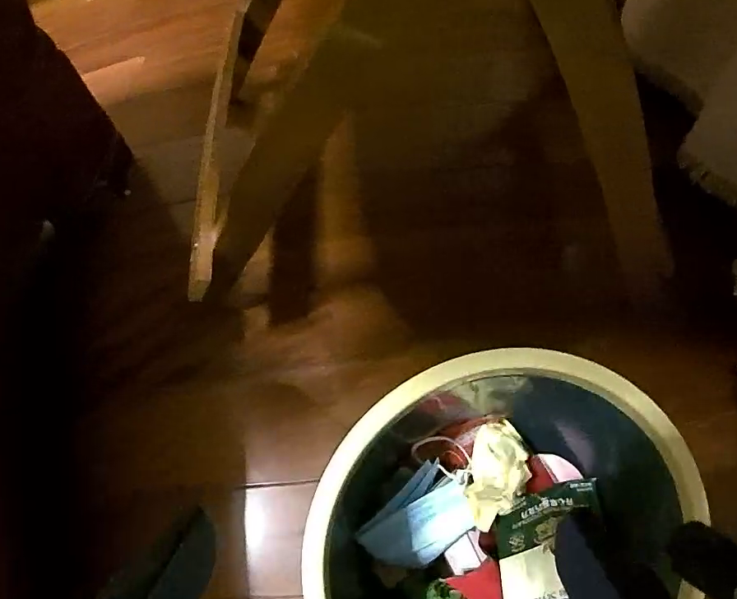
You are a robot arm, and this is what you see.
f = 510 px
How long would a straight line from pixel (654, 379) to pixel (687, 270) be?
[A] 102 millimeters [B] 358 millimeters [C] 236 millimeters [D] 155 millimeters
D
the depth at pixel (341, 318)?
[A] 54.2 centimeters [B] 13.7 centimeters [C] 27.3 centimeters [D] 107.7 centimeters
A
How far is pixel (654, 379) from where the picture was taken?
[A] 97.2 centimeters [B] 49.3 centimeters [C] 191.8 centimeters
B
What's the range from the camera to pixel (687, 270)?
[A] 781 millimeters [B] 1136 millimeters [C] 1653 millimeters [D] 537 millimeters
D
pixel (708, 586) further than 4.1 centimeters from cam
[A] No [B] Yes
B
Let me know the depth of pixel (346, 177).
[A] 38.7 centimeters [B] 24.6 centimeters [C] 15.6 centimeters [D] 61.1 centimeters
D
